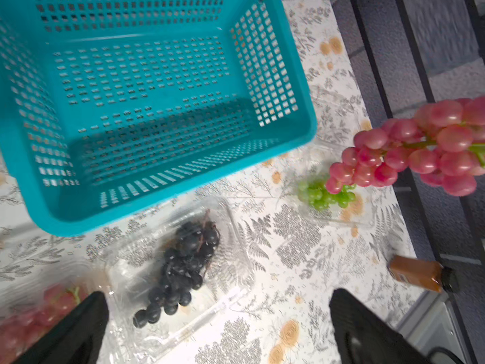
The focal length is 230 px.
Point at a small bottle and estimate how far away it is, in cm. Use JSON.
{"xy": [422, 273], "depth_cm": 45.7}
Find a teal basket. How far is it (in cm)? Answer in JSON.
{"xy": [138, 70], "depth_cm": 34.2}
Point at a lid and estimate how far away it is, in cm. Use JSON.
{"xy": [447, 276], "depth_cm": 42.7}
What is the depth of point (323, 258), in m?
0.45
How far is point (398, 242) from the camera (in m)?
0.54
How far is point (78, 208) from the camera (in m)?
0.24
